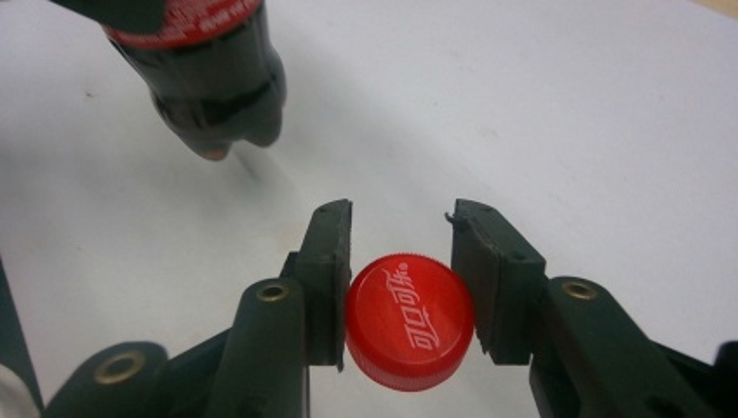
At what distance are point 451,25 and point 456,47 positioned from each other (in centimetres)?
2.7

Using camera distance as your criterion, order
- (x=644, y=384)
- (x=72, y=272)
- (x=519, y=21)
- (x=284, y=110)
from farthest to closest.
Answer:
1. (x=519, y=21)
2. (x=284, y=110)
3. (x=72, y=272)
4. (x=644, y=384)

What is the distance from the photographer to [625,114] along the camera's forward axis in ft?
0.796

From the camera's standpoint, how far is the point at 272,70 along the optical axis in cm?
16.0

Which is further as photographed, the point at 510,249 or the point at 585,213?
the point at 585,213

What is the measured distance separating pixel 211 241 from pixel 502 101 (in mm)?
204

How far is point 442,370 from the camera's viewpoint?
0.215 feet

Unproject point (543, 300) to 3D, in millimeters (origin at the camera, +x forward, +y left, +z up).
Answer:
(67, -31, -16)

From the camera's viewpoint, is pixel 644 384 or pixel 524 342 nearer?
pixel 644 384

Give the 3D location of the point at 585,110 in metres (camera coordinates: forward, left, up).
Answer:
(0.246, -0.142, 0.064)

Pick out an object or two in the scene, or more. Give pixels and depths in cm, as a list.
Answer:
- bottle [209,72]: 13.7 cm
- red screw cap [409,317]: 6.9 cm

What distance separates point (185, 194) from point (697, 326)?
0.281 meters

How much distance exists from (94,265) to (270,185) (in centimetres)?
10.6

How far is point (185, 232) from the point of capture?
0.715 ft

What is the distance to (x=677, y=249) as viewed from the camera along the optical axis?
197mm

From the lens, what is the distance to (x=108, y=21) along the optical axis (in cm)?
11.2

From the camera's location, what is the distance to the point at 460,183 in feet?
0.736

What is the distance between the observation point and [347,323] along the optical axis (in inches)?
2.84
